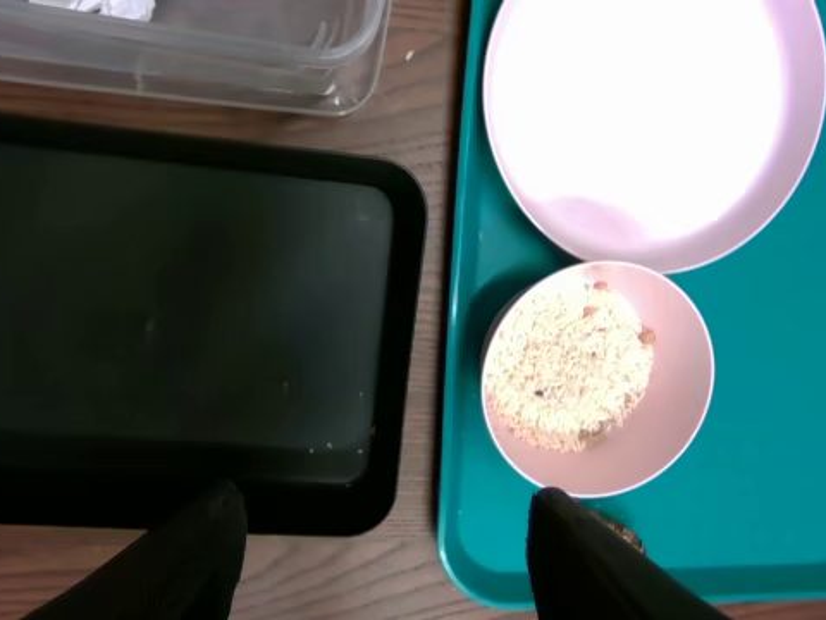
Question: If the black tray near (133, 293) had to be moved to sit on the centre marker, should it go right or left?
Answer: right

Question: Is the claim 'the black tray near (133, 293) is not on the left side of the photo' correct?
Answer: no

